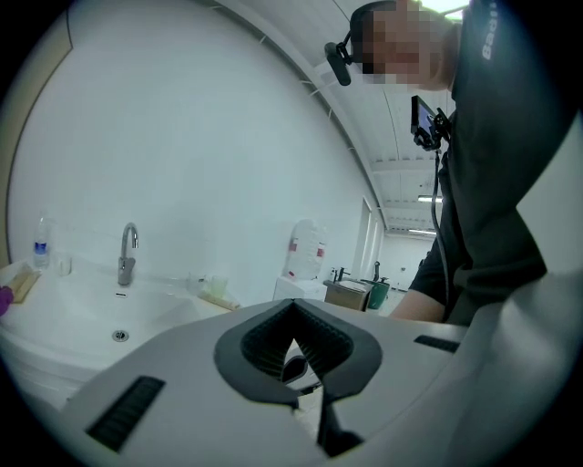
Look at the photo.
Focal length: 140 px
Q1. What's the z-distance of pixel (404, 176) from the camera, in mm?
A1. 1999 millimetres

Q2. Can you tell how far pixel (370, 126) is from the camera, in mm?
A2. 1461 millimetres

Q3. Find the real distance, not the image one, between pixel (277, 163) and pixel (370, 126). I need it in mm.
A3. 1663 millimetres

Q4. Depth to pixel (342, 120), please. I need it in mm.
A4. 1400 millimetres

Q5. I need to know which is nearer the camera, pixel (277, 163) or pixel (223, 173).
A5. Pixel (223, 173)

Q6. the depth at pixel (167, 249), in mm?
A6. 493 millimetres

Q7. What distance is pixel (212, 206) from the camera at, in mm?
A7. 637 millimetres

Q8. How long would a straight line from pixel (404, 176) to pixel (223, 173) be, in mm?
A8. 2895 millimetres

